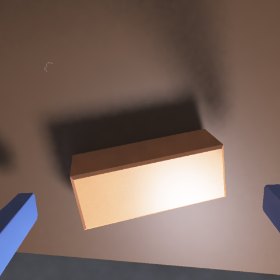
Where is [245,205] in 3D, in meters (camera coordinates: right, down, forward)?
(0.068, 0.042, 0.189)

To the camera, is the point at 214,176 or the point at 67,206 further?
the point at 67,206

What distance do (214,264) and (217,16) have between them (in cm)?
15.7

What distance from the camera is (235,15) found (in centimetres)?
14.7

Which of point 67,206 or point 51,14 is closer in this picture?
point 51,14

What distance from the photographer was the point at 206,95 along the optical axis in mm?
159

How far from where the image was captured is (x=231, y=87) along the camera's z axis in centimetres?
16.0

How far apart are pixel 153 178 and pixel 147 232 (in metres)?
0.058

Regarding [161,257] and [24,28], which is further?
[161,257]

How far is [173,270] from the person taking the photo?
454 millimetres

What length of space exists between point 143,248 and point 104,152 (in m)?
0.073

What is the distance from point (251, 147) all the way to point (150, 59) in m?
0.080

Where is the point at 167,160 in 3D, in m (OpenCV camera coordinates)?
(0.013, 0.009, 0.138)

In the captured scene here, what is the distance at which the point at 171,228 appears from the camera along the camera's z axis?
0.185 meters

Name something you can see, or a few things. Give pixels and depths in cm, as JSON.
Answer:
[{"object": "block", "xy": [147, 177], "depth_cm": 13.9}]

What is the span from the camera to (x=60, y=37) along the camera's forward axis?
0.455 feet

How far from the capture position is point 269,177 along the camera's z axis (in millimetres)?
184

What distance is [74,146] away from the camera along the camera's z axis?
0.517ft
